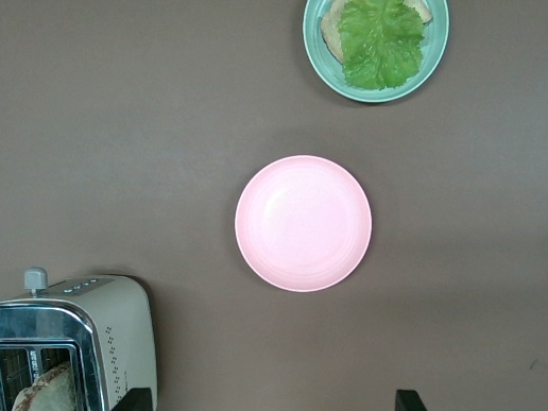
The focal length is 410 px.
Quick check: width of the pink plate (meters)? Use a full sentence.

The pink plate is roughly 0.202m across.

